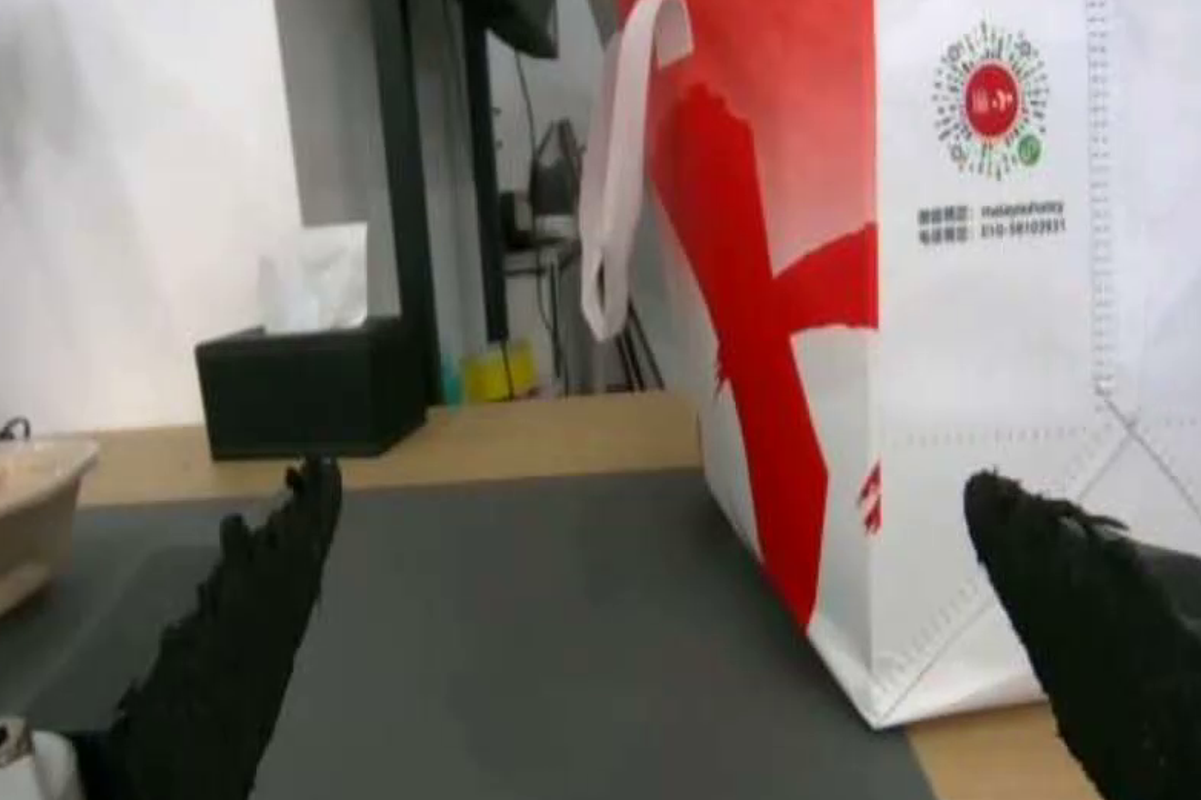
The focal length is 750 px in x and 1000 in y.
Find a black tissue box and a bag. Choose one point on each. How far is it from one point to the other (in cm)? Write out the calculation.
Black tissue box: pixel (340, 393), depth ≈ 75.2 cm
Bag: pixel (989, 186), depth ≈ 29.3 cm
Offset in the image plane ≈ 40.9 cm
Depth offset = 75.2 - 29.3 = 45.9 cm
Straight-line distance = √(offset in the image plane² + depth offset²) = √(40.9² + 45.9²) = 61.5 cm
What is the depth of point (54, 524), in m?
0.496
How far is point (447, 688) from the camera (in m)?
0.399
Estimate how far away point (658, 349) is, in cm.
326.0
